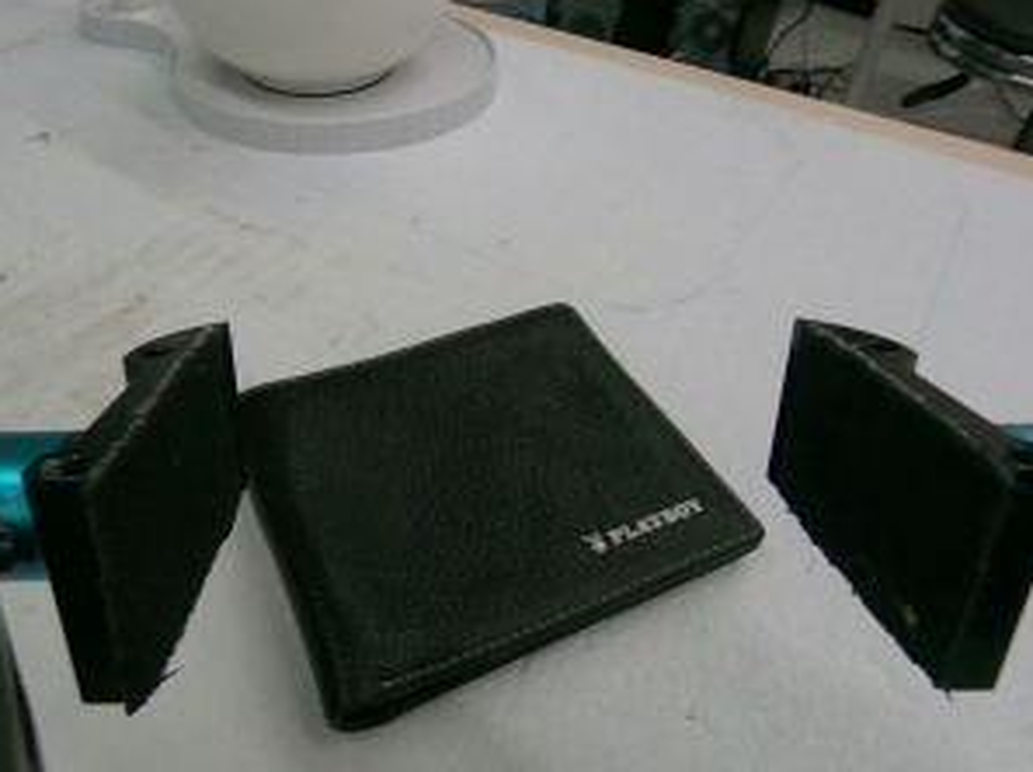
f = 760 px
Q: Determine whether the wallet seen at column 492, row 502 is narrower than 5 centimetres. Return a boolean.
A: false
